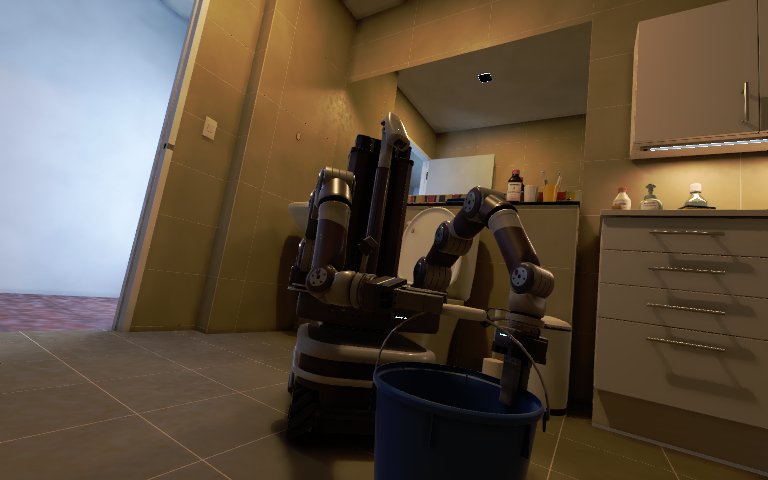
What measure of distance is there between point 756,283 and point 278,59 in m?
2.64

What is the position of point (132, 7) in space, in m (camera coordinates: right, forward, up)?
(-2.171, 2.907, 2.007)

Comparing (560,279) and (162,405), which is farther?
(560,279)

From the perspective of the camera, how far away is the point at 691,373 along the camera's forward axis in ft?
3.73

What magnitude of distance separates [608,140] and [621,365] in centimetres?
116.4

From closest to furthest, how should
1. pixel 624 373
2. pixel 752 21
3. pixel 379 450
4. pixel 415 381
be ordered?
1. pixel 379 450
2. pixel 415 381
3. pixel 624 373
4. pixel 752 21

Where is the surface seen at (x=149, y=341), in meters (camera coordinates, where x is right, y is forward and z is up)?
(-1.113, 1.599, -0.482)

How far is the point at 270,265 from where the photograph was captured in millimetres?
2304

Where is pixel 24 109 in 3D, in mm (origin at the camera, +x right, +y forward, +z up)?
(-2554, 2392, 927)

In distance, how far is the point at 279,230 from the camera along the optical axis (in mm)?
2356

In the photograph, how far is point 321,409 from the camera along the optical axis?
2.706 feet

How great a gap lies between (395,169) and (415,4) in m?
2.12

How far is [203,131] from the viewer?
6.533 ft

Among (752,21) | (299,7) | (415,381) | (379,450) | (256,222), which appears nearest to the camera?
(379,450)

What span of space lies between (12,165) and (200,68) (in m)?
1.65

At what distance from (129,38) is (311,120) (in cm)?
186.4

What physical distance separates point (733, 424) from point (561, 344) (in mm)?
534

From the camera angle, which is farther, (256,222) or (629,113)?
(256,222)

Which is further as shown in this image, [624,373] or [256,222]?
[256,222]

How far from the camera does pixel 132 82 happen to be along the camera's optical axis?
9.620 ft

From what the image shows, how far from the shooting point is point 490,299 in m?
1.81

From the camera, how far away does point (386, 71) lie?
2.68 meters

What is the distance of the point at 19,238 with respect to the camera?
2.40 meters
